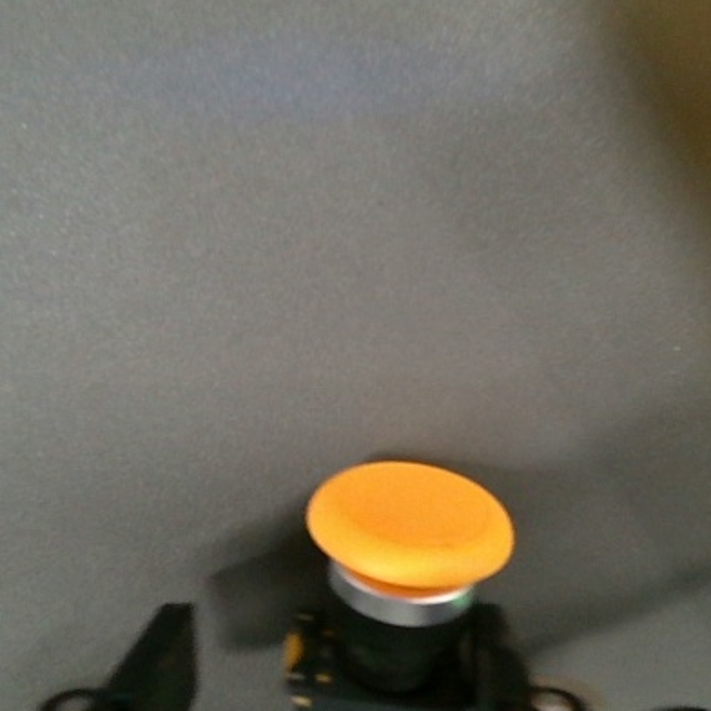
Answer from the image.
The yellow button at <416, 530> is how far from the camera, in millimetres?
129
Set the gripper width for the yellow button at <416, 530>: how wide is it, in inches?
1.5
